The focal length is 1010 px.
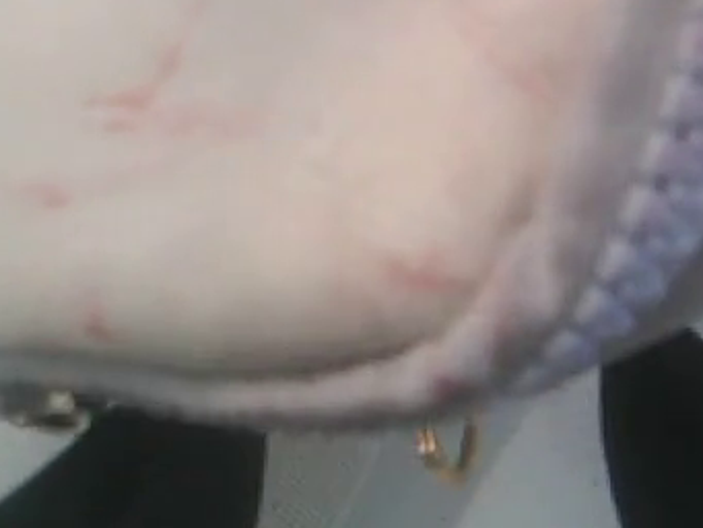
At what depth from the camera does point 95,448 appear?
91 millimetres

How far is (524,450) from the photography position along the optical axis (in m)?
0.17

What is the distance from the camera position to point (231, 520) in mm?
110

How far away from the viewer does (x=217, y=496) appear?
0.10 meters

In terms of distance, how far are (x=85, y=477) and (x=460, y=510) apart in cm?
9.4

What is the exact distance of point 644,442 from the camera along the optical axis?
0.10 m

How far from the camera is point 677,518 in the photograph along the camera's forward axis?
0.10 m

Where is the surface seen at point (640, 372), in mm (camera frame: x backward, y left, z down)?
(-102, -29, 11)

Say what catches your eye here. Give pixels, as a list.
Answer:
- small gold ring (446, 448)

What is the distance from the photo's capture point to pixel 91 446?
91 mm

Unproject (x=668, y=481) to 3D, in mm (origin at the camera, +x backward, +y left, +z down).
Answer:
(-96, -29, 20)

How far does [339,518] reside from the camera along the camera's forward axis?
0.18 meters
